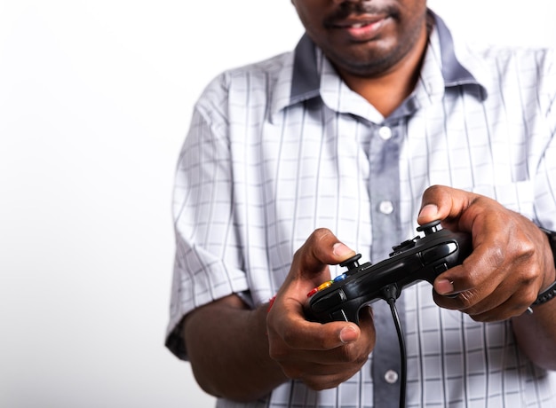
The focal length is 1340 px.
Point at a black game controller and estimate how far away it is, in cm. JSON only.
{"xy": [388, 274], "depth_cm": 107.1}
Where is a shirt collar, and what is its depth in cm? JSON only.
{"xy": [321, 66], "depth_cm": 147.7}
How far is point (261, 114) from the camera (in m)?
1.459
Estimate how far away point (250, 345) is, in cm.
129.7
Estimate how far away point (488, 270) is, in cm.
107.3
